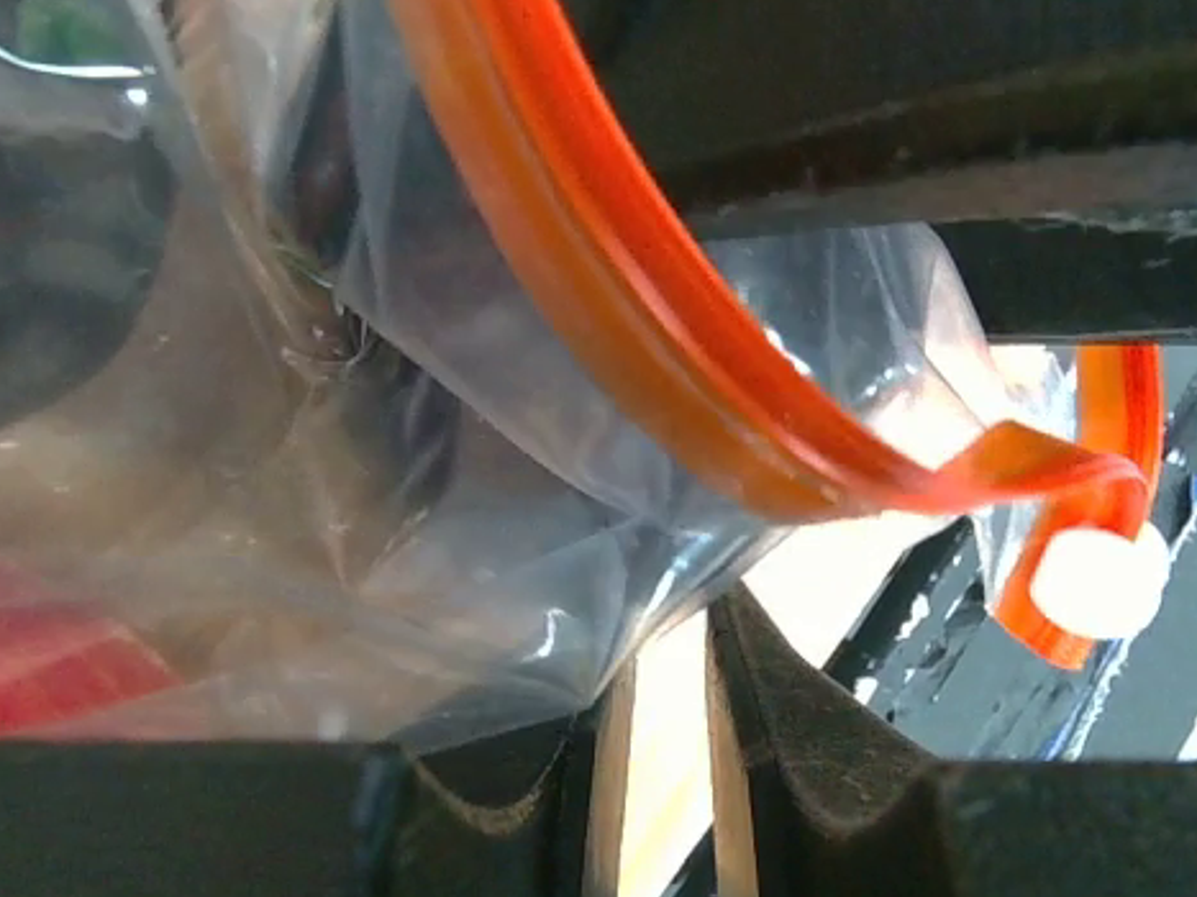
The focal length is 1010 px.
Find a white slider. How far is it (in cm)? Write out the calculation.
Position in the image: (1098, 583)
Edges: (1099, 531), (1099, 639)
Size in pixels = 639 − 531 = 108 px
True size ≈ 1.4 cm
Distance from the camera = focal length × true size ÷ size in pixels = 1010 × 1.4 ÷ 108 = 13.1 cm
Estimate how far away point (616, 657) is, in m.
0.108
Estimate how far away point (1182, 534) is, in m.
0.253
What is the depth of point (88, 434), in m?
0.124
